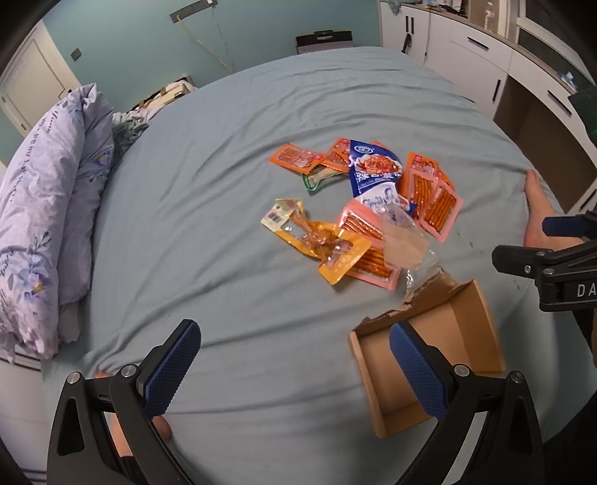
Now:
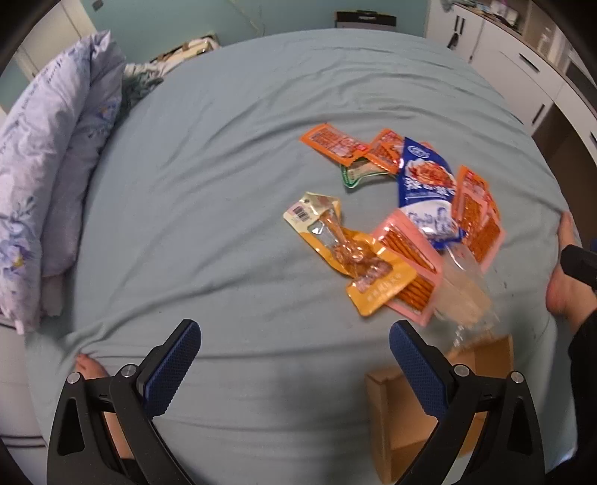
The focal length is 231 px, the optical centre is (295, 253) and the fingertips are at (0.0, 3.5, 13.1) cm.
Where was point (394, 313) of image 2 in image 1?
[364, 284]
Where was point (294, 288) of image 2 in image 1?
[276, 276]
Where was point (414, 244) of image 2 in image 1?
[371, 223]
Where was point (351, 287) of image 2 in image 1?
[321, 267]
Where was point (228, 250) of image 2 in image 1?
[221, 255]
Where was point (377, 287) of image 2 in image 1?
[340, 261]
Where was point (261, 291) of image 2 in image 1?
[250, 282]
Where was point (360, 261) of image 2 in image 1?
[324, 243]
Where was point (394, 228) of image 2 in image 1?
[351, 214]
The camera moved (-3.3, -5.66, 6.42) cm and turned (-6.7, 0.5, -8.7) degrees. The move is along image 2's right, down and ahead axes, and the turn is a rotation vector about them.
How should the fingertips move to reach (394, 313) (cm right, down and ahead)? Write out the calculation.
In image 1: (364, 284)
Lens distortion: too large to triangulate
Depth by eye ≈ 26.5 cm
Right of the camera ≈ 12.4 cm
Down from the camera ≈ 7.6 cm
From the fingertips = (right, down, depth) - fingertips = (12.4, 7.6, 26.5) - (0.0, 3.5, 13.1) = (12.4, 4.1, 13.4) cm
If I closed now, would that point be between the fingertips? no
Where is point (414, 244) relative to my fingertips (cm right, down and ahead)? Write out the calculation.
In image 1: (371, 223)
Lens distortion: too large to triangulate
Depth by eye ≈ 27.2 cm
Right of the camera ≈ 15.5 cm
Down from the camera ≈ -1.2 cm
From the fingertips = (right, down, depth) - fingertips = (15.5, -1.2, 27.2) - (0.0, 3.5, 13.1) = (15.5, -4.7, 14.1) cm
If I closed now, would that point be between the fingertips? no
